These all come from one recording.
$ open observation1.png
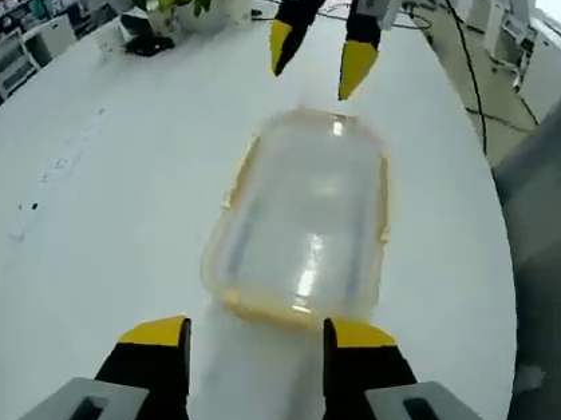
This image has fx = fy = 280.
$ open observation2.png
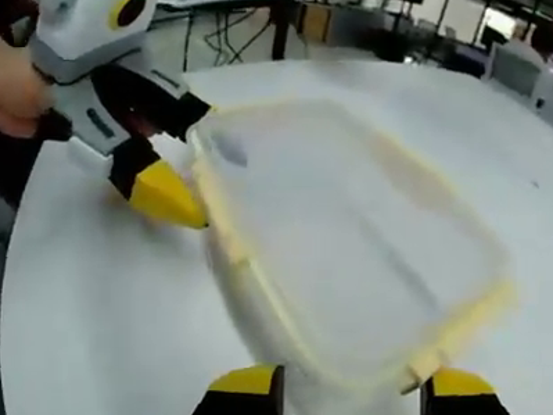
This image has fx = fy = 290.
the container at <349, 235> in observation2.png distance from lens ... 19.4 centimeters.
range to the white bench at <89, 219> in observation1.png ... 26.8 centimeters.
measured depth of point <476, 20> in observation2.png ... 368.9 centimeters.
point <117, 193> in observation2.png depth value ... 23.1 centimeters.
